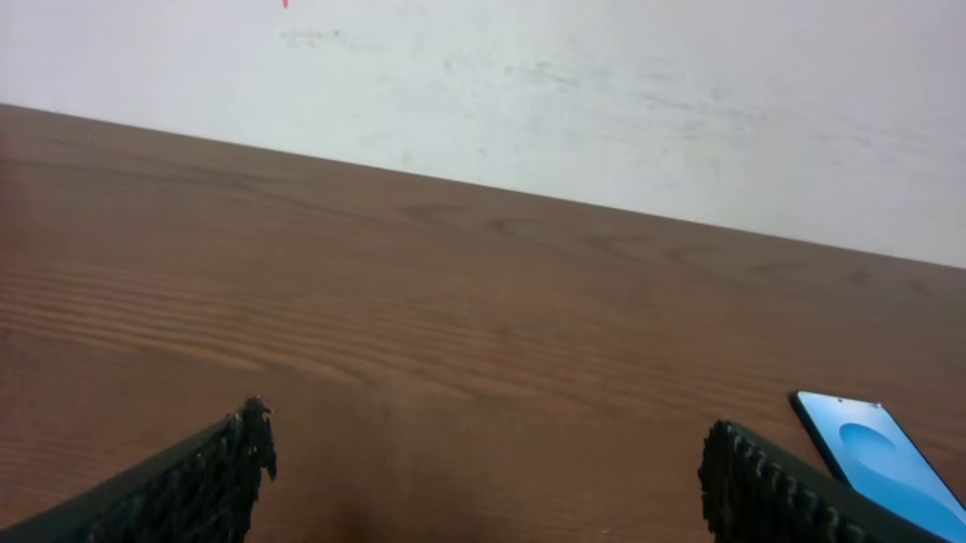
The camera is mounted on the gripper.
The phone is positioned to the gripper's right.
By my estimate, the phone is 329 millimetres from the camera.
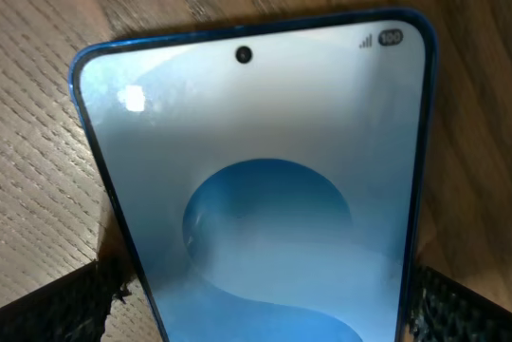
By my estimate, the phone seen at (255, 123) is 71 millimetres from the camera.
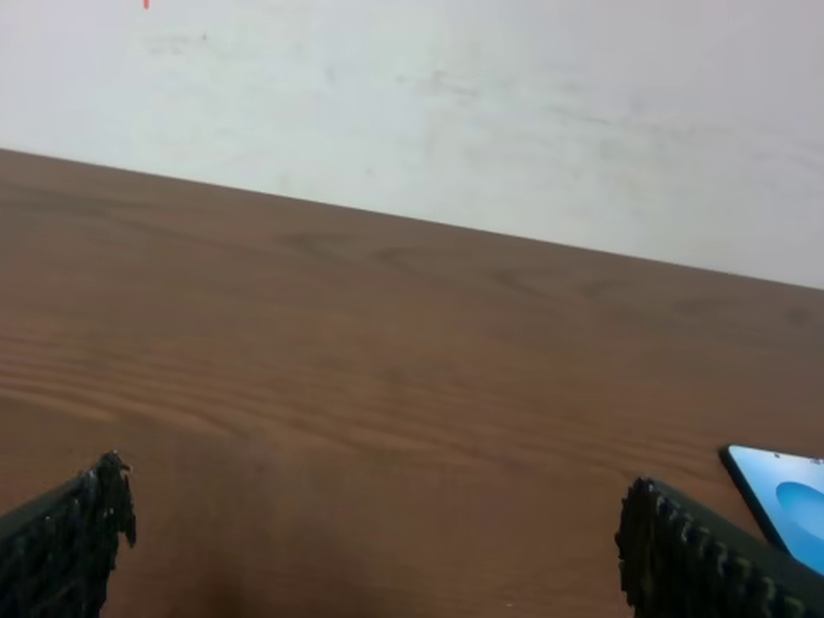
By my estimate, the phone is 327 millimetres from the camera.
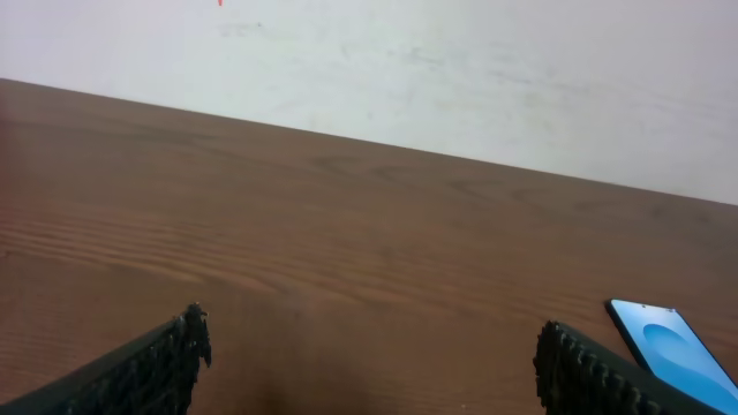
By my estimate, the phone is 328 millimetres from the camera.
